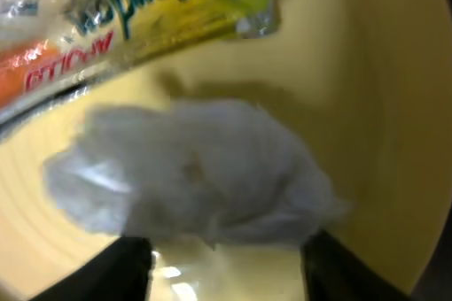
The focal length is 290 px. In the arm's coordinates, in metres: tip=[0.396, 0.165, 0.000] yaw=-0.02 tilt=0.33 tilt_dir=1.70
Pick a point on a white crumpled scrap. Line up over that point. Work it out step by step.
White crumpled scrap: pixel (200, 173)
Going straight down, the gripper lands at: (223, 245)
Gap right in the image ≈ -0.007 m
Gap up in the image ≈ 0.026 m
Image right, in the arm's axes = (cos(yaw), sin(yaw)) = (cos(-0.02), sin(-0.02)) = (1.000, -0.020)
Image up, in the arm's axes = (-sin(yaw), cos(yaw)) = (0.020, 1.000)
Move = gap right × image right + gap up × image up = -0.007 × (1.000, -0.020) + 0.026 × (0.020, 1.000) = (-0.006, 0.026) m
New position = tip + move = (0.396, 0.165) + (-0.006, 0.026) = (0.390, 0.191) m
Length of the move = √((-0.006)² + 0.026²) = 0.027 m
Lined up before moving (within 0.02 m)? 0.027 ≥ 0.02, so no
